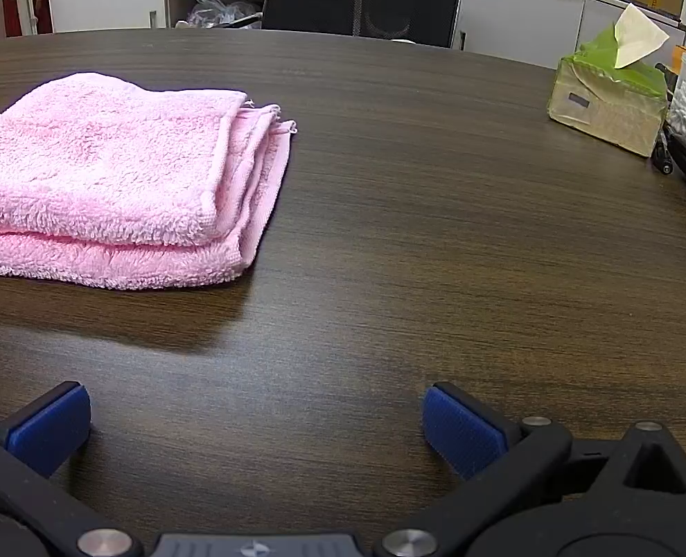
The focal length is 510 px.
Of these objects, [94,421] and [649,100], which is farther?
[649,100]

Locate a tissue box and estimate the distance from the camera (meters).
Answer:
(609, 104), 0.355 meters

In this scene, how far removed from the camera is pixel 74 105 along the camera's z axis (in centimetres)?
24.7

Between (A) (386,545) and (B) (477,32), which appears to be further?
(B) (477,32)

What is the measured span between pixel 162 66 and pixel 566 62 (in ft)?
1.113

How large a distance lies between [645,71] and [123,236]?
0.412 m

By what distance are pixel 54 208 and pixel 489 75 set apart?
0.425m

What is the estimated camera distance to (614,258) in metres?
0.243

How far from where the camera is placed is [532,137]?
351 millimetres

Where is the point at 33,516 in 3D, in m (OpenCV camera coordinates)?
(-0.041, 0.033, 0.056)

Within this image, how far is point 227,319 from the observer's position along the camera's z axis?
182 millimetres

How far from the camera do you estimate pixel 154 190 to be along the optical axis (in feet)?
0.617

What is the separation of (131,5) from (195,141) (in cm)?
144.7

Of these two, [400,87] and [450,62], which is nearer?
[400,87]

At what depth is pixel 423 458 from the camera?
5.79 inches

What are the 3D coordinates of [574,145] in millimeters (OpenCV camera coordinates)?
(176, -97, 352)

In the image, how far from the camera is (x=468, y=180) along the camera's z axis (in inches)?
11.21

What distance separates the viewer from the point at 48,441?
97 mm
